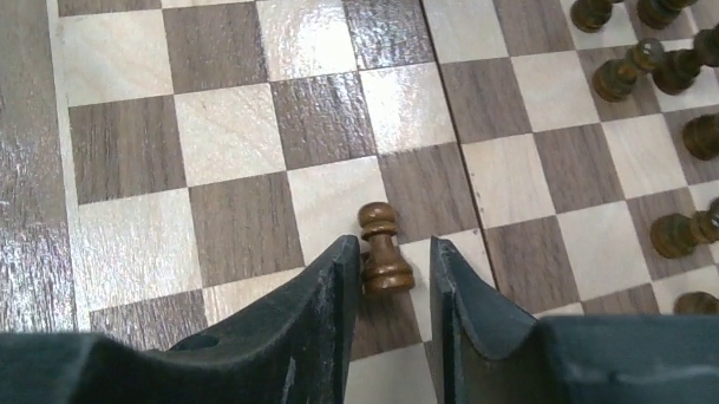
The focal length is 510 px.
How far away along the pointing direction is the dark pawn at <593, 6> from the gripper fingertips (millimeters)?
97 mm

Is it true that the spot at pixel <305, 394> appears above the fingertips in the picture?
no

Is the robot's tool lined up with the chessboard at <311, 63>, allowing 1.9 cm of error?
no

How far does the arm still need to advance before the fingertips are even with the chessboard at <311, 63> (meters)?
0.062 m

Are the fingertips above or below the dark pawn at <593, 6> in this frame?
below

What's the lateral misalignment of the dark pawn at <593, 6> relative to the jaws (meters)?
right: 0.074 m

